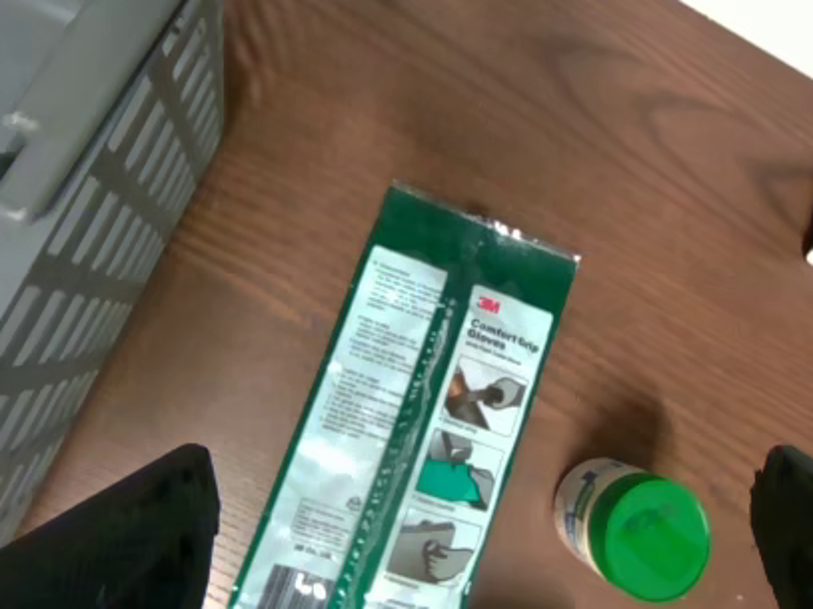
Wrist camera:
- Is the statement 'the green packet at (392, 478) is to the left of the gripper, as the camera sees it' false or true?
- true
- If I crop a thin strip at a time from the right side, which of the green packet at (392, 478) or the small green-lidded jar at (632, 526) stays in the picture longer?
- the green packet
